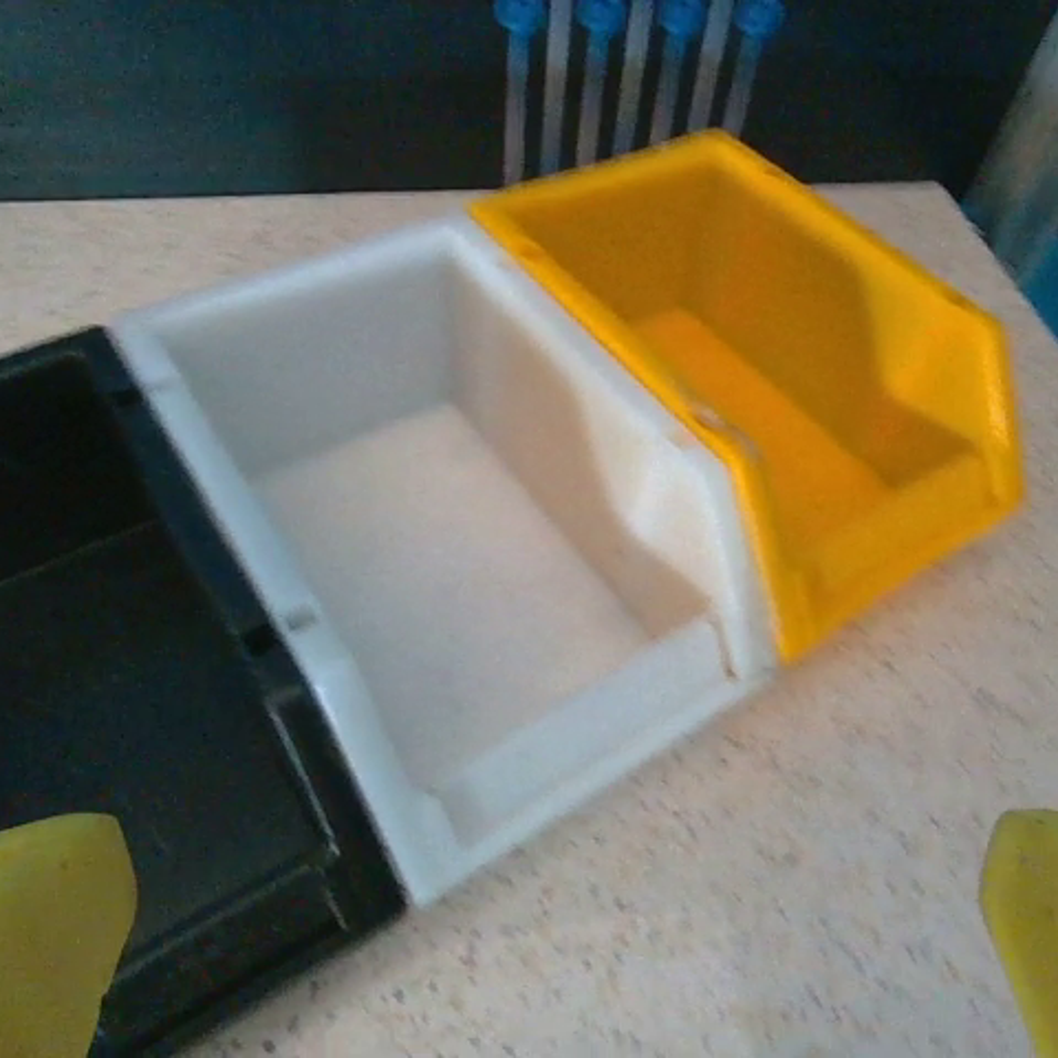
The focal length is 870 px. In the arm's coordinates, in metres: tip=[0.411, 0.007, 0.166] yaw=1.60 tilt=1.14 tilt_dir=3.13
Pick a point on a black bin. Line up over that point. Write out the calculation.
Black bin: pixel (12, 664)
Where the gripper would land: below the image
Error right in the image: about -0.157 m
Error up in the image: about 0.105 m
Image right, in the arm's axes = (cos(yaw), sin(yaw)) = (cos(1.60), sin(1.60)) = (-0.029, 1.000)
Image up, in the arm's axes = (-sin(yaw), cos(yaw)) = (-1.000, -0.029)
Move = error right * image right + error up * image up = -0.157 * (-0.029, 1.000) + 0.105 * (-1.000, -0.029) = (-0.100, -0.160) m
Target = tip + move = (0.411, 0.007) + (-0.100, -0.160) = (0.311, -0.153) m
Distance to move = sqrt((-0.100)^2 + (-0.160)^2) = 0.189 m
Lined up before moving (within 0.02 m)? 0.189 >= 0.02, so no
